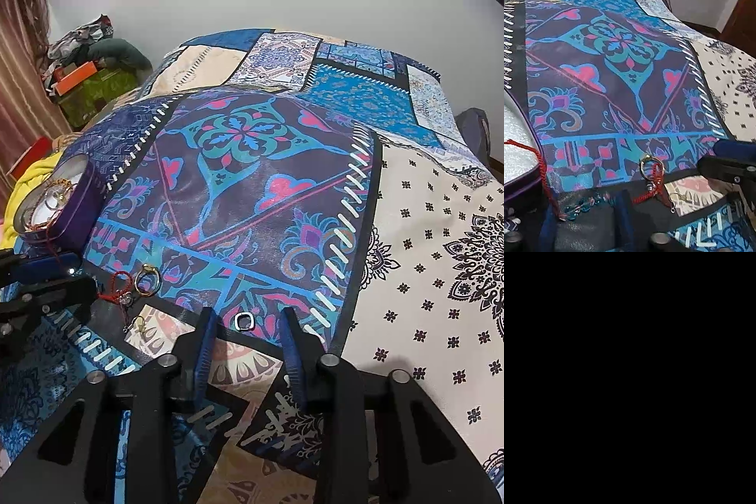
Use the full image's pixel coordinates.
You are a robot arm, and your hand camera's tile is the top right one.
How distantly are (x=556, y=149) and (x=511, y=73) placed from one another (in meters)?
0.078

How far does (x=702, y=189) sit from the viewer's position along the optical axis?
0.523 feet

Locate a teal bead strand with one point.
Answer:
(583, 207)

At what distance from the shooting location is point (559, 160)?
13.0cm

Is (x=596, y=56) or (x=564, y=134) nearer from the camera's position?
(x=564, y=134)

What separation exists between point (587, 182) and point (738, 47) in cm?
215.3

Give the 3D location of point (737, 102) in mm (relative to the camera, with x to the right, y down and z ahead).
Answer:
(138, -31, 257)

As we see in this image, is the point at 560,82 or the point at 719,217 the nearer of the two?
the point at 719,217

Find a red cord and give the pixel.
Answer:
(543, 168)

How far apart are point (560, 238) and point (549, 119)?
3.17 inches

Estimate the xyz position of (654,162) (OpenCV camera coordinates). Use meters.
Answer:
(0.018, 0.027, 0.161)

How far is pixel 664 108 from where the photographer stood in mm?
200

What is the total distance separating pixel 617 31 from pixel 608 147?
138mm

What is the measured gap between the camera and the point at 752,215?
165mm

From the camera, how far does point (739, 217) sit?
14.3 cm

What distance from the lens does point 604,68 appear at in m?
0.187

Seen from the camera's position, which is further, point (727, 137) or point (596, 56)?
point (727, 137)

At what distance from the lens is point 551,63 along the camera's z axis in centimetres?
17.2

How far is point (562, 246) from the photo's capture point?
0.318 ft
